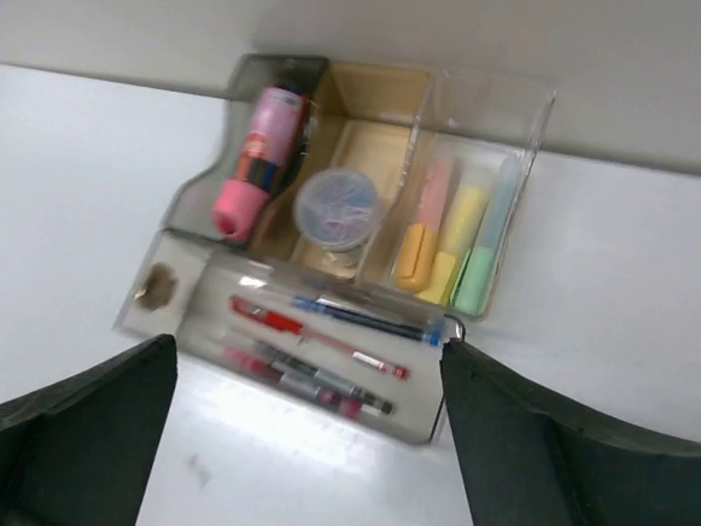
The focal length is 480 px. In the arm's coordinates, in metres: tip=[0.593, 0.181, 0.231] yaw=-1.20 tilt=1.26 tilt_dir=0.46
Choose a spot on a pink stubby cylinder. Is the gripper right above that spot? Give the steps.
Pink stubby cylinder: pixel (257, 158)
Where the gripper would land: (394, 416)
Gap right in the image ≈ -0.090 m
Gap up in the image ≈ 0.193 m
Image right, in the arm's axes = (cos(yaw), sin(yaw)) = (cos(-1.20), sin(-1.20)) = (0.362, -0.932)
Image up, in the arm's axes = (-sin(yaw), cos(yaw)) = (0.932, 0.362)
Move = gap right × image right + gap up × image up = -0.090 × (0.362, -0.932) + 0.193 × (0.932, 0.362) = (0.147, 0.154) m
Goal = tip + move = (0.593, 0.181) + (0.147, 0.154) = (0.740, 0.335) m
Distance to move = √(0.147² + 0.154²) = 0.213 m
Lined up (within 0.02 m)? 0.213 ≥ 0.02, so no
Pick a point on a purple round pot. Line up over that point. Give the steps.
Purple round pot: pixel (339, 209)
Where the gripper would land: (394, 416)
Gap right in the image ≈ -0.025 m
Gap up in the image ≈ 0.135 m
Image right, in the arm's axes = (cos(yaw), sin(yaw)) = (cos(-1.20), sin(-1.20)) = (0.362, -0.932)
Image up, in the arm's axes = (-sin(yaw), cos(yaw)) = (0.932, 0.362)
Move = gap right × image right + gap up × image up = -0.025 × (0.362, -0.932) + 0.135 × (0.932, 0.362) = (0.117, 0.072) m
Goal = tip + move = (0.593, 0.181) + (0.117, 0.072) = (0.710, 0.253) m
Distance to move = √(0.117² + 0.072²) = 0.137 m
Lined up before moving (within 0.02 m)? 0.137 ≥ 0.02, so no
